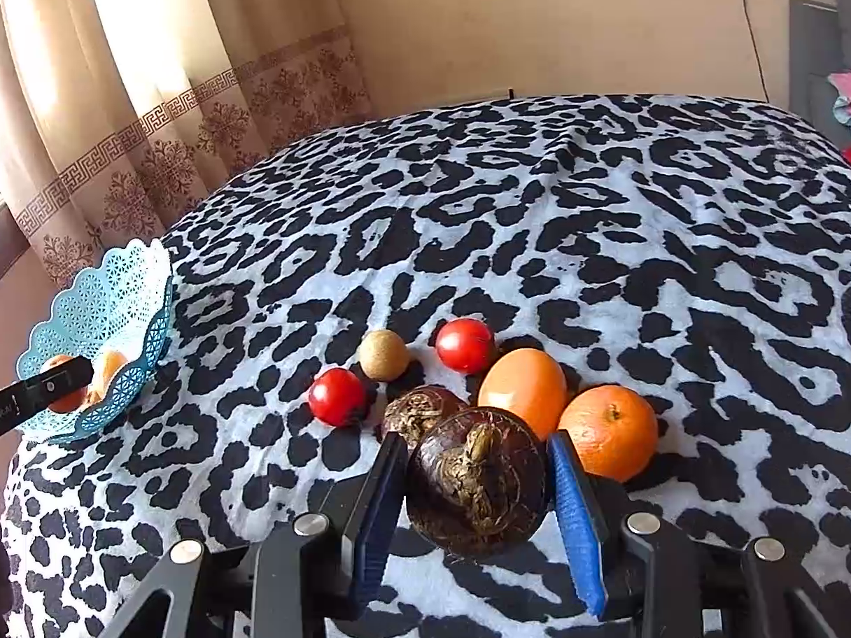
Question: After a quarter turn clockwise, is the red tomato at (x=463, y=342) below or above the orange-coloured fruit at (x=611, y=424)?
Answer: Above.

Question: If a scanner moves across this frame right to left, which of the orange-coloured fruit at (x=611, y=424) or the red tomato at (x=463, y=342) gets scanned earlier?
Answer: The orange-coloured fruit.

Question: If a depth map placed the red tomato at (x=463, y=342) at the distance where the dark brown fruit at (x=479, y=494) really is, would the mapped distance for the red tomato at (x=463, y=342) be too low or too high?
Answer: Too low.

